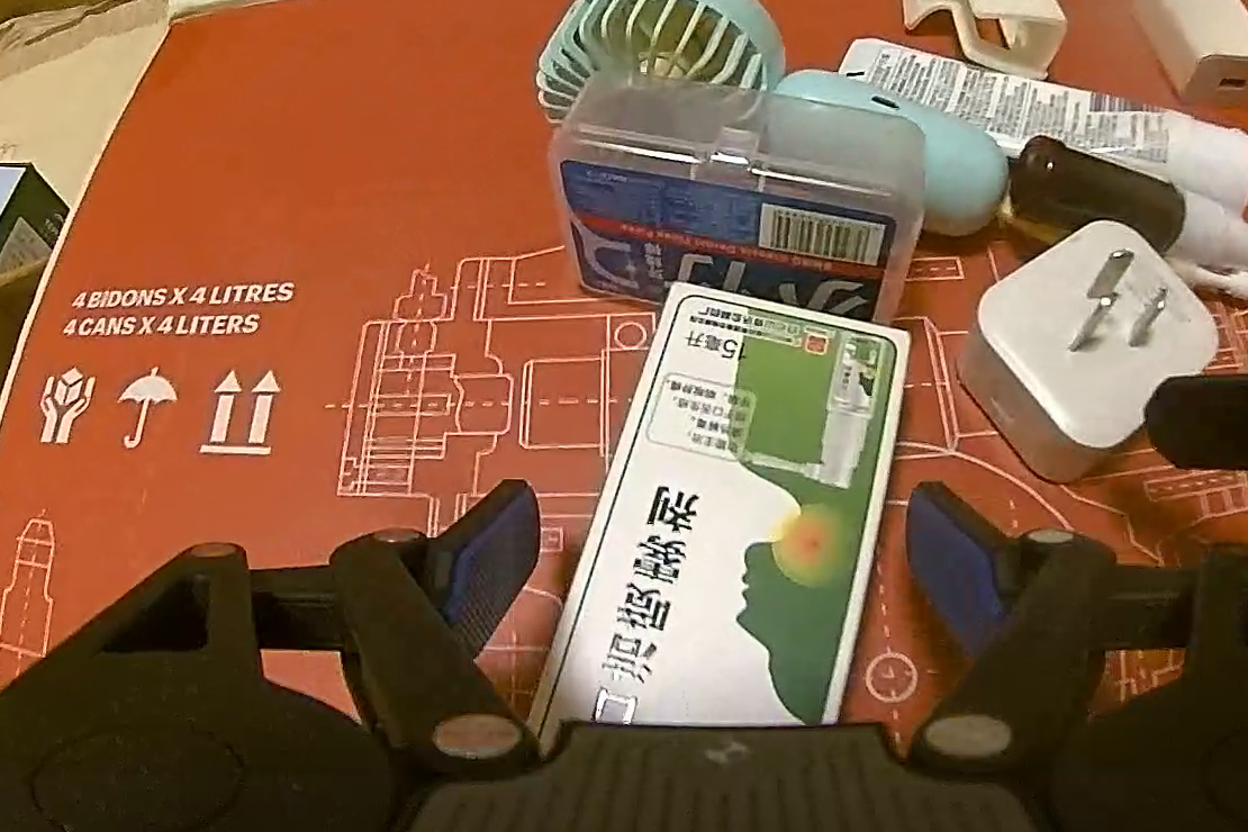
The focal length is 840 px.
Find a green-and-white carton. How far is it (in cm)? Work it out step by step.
Location: (749, 513)
Edges: (596, 508), (871, 568)
Size in pixels = sqrt((871 - 596)^2 + (568 - 508)^2) = 281 px
Real size ≈ 5.5 cm
Distance from the camera = focal length * real size / size in pixels = 840 * 5.5 / 281 = 16.4 cm
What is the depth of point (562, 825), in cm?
5.1
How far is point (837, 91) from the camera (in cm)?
21.4
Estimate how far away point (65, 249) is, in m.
0.235
